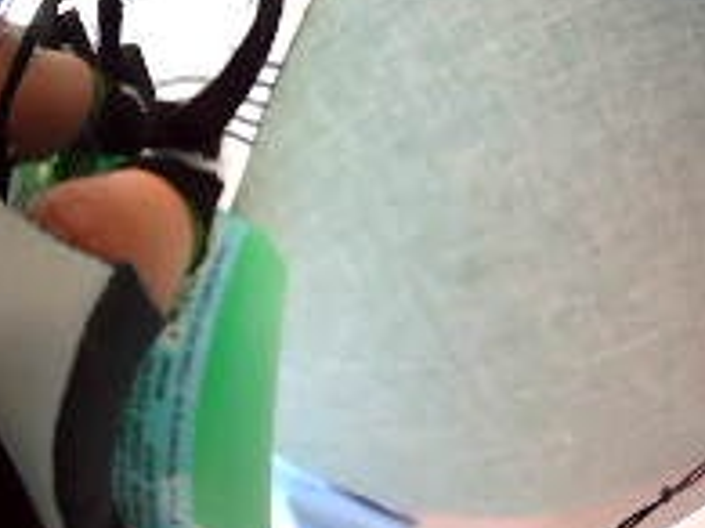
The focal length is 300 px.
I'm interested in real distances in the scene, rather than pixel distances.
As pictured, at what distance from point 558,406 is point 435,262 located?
0.379 feet

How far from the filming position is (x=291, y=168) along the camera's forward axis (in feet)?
0.518

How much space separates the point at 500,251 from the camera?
0.120 m

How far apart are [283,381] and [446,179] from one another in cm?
20.2

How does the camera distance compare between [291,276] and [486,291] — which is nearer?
[486,291]

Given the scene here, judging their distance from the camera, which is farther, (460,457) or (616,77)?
(460,457)

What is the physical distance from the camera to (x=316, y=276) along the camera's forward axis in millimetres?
174

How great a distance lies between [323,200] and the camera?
0.154 metres

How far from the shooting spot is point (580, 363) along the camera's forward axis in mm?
118

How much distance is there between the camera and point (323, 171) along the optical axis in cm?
14.9

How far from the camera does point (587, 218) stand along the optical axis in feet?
0.316

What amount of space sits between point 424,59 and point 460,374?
16.2cm

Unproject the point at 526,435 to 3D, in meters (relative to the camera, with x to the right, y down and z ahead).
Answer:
(0.101, 0.116, 0.148)

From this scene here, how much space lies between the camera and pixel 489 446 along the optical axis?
0.163 metres

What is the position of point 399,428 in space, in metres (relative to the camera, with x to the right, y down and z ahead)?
(0.028, 0.118, 0.191)

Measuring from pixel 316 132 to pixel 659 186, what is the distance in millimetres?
168

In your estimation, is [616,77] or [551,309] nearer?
[616,77]

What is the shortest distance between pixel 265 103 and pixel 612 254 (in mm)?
198

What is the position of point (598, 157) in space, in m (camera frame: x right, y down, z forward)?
(0.099, -0.040, 0.085)

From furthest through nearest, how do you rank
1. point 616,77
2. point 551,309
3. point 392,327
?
point 392,327 > point 551,309 > point 616,77

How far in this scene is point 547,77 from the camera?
8.4cm

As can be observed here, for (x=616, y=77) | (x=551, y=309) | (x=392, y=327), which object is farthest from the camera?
(x=392, y=327)

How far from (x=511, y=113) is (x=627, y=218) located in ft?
0.229
